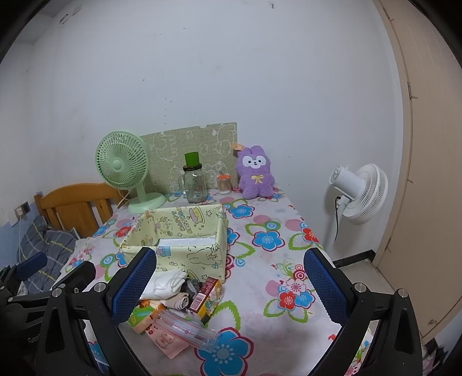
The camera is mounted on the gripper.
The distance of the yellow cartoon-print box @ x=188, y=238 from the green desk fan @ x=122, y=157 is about 34.4 cm.
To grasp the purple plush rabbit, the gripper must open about 11.6 cm.
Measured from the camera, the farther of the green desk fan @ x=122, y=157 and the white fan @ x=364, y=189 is the white fan.
